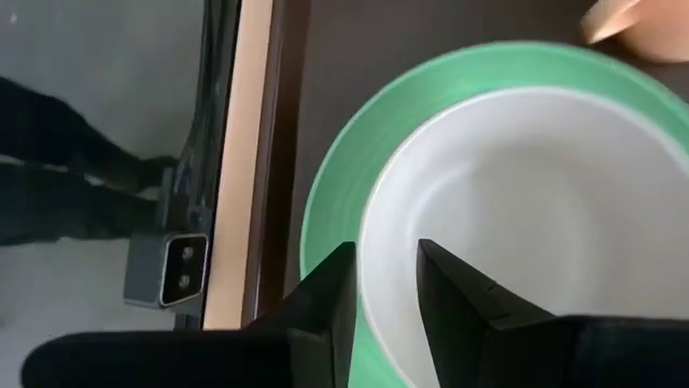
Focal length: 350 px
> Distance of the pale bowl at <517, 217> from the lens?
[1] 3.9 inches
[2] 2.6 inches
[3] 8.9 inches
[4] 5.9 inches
3
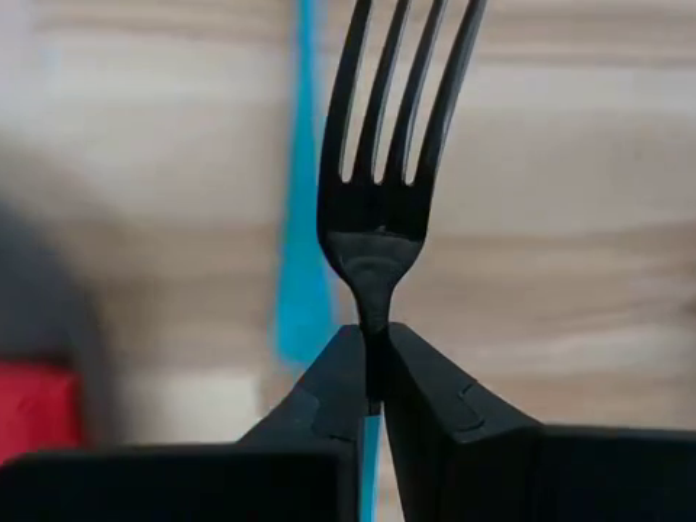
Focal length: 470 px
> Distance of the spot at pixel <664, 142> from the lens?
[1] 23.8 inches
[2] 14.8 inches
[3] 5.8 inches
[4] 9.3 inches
3
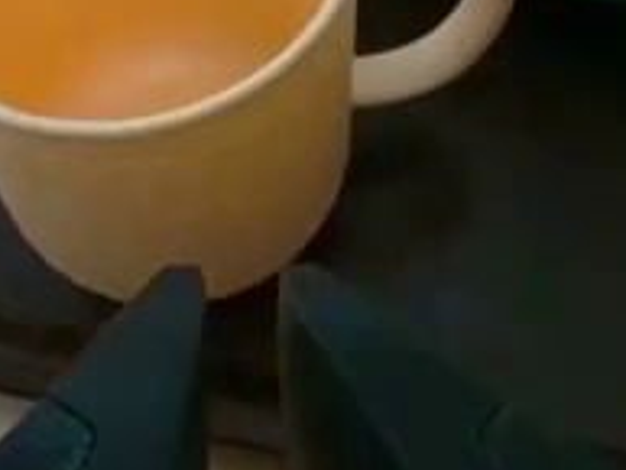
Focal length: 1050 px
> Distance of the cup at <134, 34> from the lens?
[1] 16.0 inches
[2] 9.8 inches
2
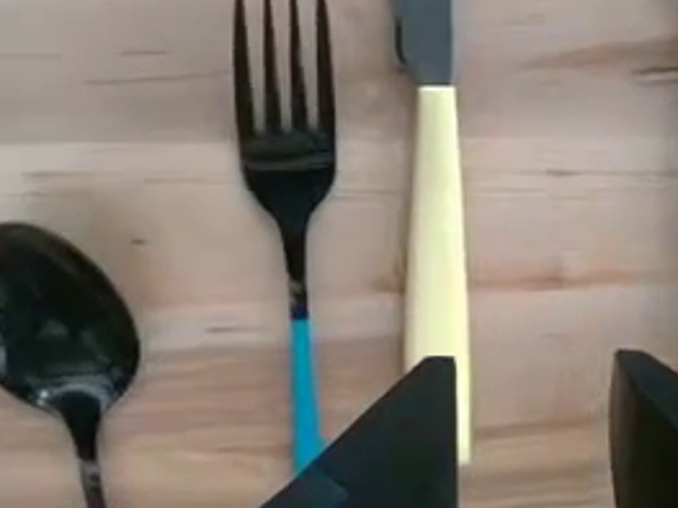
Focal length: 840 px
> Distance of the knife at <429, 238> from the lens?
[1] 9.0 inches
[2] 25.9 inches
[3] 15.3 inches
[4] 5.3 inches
1
